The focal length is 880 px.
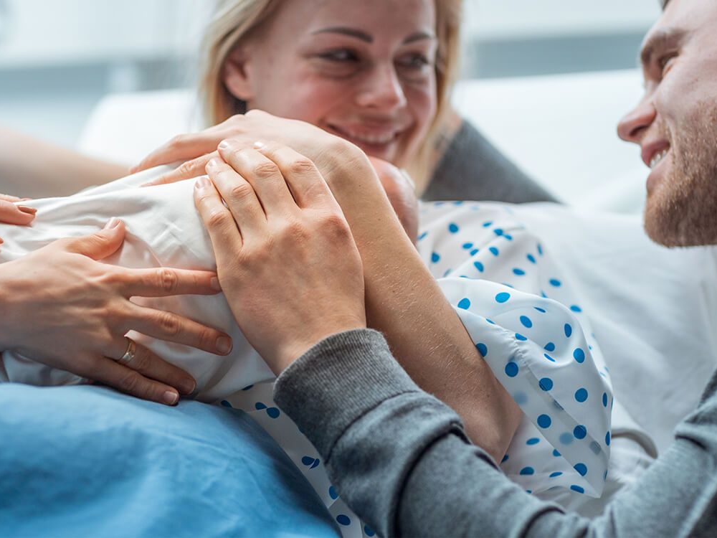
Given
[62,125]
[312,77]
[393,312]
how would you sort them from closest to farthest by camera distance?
[393,312], [312,77], [62,125]

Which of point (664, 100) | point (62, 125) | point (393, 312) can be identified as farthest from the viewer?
point (62, 125)

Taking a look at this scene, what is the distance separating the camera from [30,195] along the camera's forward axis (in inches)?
61.6

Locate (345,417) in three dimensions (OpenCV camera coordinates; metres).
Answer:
(-0.01, 0.12, 0.72)

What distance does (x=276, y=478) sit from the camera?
0.79m

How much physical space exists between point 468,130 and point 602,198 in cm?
37

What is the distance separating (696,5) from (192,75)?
36.1 inches

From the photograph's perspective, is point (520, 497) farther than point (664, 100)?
No

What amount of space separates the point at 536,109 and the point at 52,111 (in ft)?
5.91

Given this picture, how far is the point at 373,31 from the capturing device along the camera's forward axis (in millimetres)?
1359

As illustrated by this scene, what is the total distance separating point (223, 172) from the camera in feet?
2.95

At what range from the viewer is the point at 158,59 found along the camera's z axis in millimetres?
3017

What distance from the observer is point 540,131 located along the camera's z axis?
2123mm

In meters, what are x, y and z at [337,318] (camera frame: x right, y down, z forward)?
(-0.02, 0.04, 0.79)

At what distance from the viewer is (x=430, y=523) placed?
67 centimetres

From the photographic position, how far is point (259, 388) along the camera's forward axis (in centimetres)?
91

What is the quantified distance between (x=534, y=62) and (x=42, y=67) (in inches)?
67.6

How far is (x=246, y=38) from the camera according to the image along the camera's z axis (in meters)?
1.46

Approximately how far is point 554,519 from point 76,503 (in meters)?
0.37

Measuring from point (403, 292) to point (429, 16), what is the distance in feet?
2.21

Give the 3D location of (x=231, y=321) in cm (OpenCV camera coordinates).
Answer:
(-13, 5, 86)

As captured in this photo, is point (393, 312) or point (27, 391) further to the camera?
point (393, 312)

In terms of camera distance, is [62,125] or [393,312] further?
[62,125]
